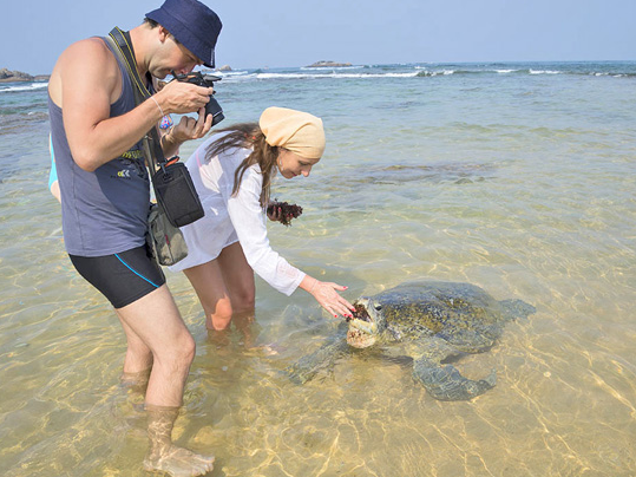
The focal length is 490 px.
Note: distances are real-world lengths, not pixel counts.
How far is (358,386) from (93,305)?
2.73 m

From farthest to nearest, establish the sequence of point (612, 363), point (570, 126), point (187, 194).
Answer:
point (570, 126) → point (612, 363) → point (187, 194)

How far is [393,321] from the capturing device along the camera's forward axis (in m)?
3.72

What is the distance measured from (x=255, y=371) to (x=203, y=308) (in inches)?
33.1

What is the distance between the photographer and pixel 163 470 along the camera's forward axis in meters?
2.58

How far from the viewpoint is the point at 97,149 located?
211 cm

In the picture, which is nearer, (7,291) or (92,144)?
(92,144)

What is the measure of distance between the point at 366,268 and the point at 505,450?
2.67 meters

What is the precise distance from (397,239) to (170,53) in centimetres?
392

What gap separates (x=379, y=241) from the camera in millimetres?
5803

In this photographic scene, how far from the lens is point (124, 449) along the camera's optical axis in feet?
9.30

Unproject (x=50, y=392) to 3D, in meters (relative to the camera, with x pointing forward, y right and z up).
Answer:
(3.42, -1.80, -1.04)

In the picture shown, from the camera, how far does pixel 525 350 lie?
357 cm

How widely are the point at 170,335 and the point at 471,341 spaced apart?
221 cm

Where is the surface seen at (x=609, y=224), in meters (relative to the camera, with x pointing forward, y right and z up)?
(5.72, 3.54, 0.17)

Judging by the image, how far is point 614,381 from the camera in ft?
10.2

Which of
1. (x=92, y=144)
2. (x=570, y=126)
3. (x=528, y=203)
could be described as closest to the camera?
(x=92, y=144)

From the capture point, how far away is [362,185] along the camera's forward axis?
319 inches

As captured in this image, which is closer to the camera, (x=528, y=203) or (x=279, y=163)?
(x=279, y=163)

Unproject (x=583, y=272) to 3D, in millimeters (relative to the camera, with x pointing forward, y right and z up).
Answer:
(4657, 2624, -332)

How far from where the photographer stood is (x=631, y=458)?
2.51m

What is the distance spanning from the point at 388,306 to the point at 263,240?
1360 millimetres

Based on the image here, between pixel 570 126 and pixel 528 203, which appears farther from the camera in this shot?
pixel 570 126
